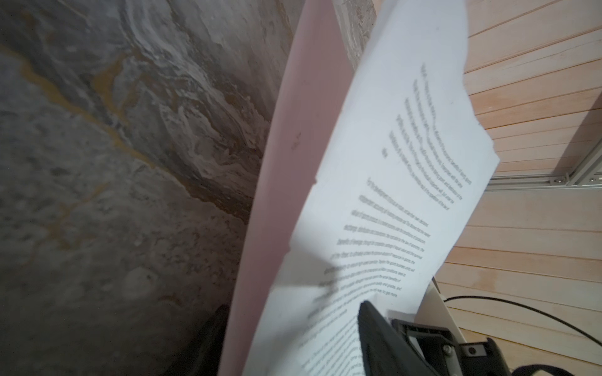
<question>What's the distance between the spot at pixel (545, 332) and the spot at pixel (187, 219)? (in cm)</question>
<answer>94.9 cm</answer>
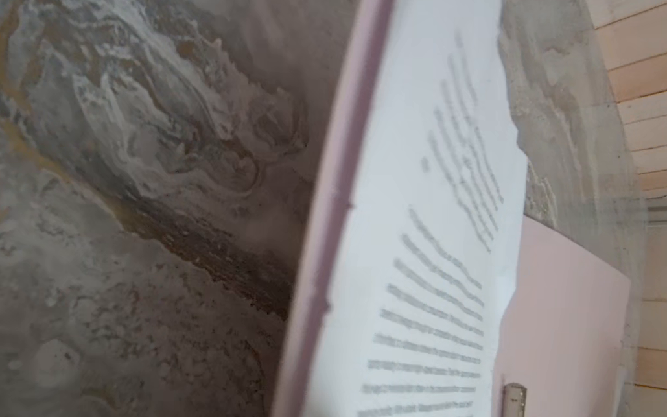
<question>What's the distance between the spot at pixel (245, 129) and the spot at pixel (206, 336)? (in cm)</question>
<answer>6.0 cm</answer>
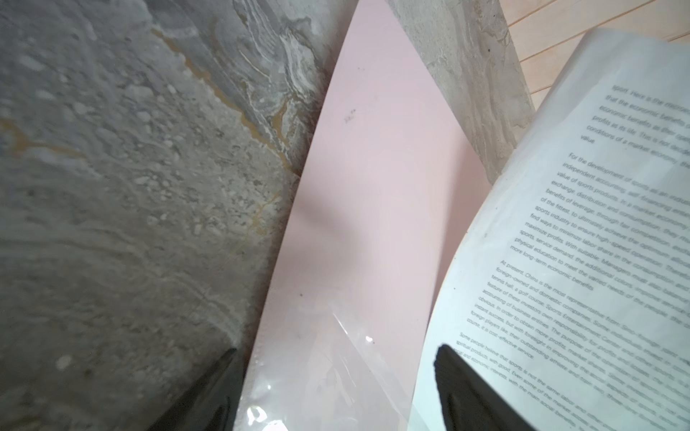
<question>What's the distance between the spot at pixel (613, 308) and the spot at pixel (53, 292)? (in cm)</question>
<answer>28.0 cm</answer>
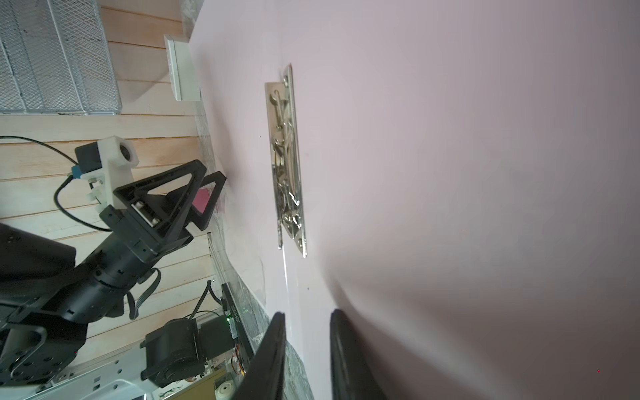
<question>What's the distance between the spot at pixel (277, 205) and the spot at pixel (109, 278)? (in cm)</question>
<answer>21.5 cm</answer>
